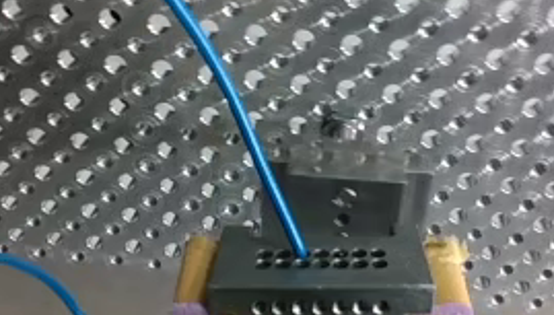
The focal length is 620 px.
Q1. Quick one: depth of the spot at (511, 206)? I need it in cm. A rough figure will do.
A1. 28 cm

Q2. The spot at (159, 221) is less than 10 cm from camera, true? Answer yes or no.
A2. no

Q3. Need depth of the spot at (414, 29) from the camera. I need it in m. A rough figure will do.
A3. 0.25 m

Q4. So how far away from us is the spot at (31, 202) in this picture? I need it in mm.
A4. 316 mm

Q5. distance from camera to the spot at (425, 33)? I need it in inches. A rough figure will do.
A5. 10 in

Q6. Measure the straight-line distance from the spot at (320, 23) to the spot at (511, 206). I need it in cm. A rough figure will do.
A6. 13 cm

